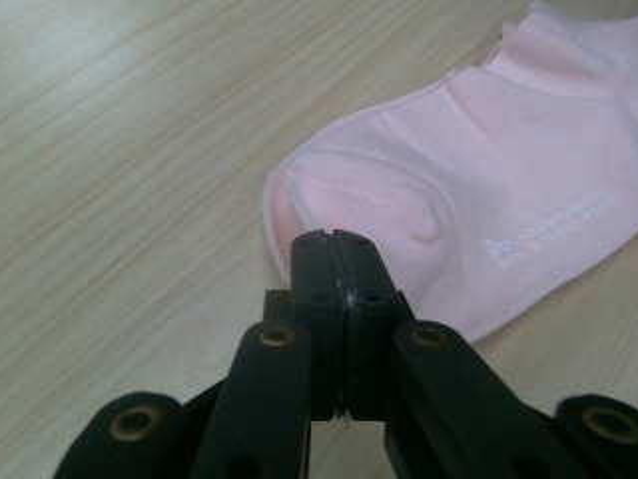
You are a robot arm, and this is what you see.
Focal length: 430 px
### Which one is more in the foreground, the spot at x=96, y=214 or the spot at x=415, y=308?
the spot at x=415, y=308

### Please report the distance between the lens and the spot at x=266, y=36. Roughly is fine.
18 centimeters

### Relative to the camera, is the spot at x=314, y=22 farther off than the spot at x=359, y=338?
yes

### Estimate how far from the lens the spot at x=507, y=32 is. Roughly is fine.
18 centimeters

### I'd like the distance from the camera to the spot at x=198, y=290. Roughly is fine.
13 centimeters

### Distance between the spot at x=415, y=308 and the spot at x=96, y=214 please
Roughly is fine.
11 centimeters

